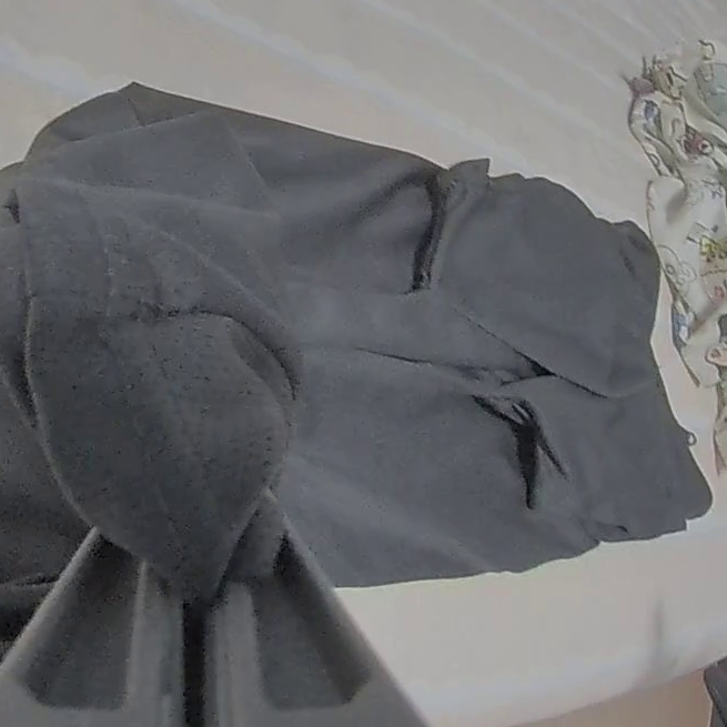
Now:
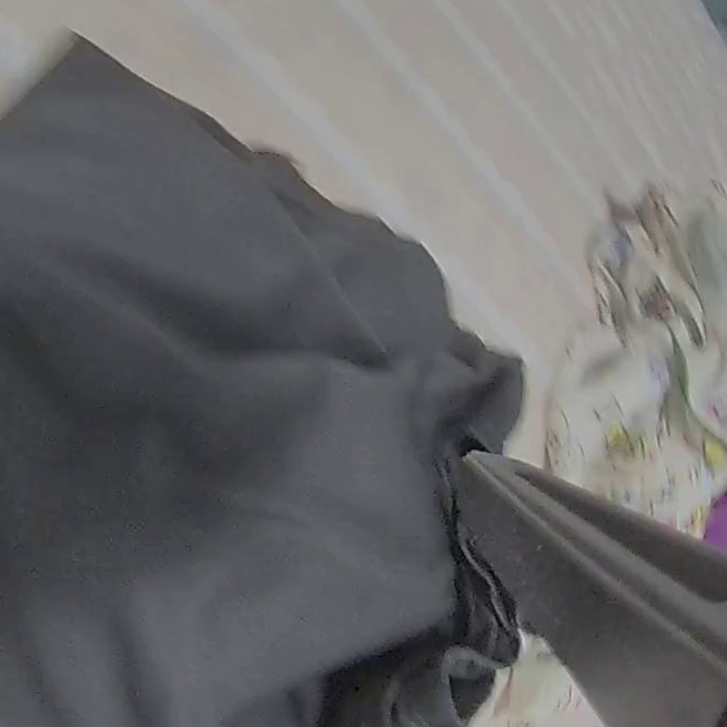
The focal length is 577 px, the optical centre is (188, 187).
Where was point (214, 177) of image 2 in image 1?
[455, 191]
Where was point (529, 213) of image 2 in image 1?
[587, 120]
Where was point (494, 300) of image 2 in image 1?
[593, 191]
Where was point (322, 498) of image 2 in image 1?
[582, 354]
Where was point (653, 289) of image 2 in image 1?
[687, 134]
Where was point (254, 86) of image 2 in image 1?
[418, 119]
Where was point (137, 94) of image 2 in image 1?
[385, 160]
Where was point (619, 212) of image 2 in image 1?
[638, 87]
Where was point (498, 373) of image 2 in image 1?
[626, 237]
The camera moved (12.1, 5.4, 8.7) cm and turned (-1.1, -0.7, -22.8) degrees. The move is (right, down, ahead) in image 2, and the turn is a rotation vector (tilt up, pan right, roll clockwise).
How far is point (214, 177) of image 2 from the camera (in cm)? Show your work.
Same point in image 1: (455, 191)
Lens distortion: too large to triangulate
Estimated depth: about 19.2 cm
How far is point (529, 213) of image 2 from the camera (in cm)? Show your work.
Same point in image 1: (587, 120)
Lens distortion: too large to triangulate
Estimated depth: about 33.1 cm
